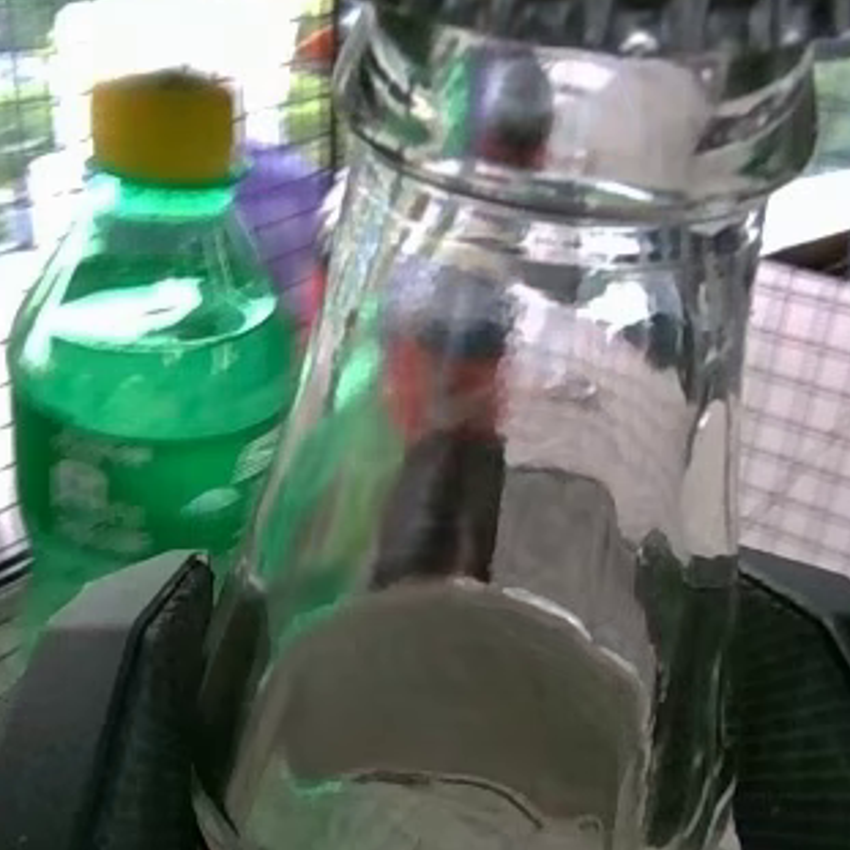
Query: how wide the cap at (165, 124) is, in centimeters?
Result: about 2.8 cm
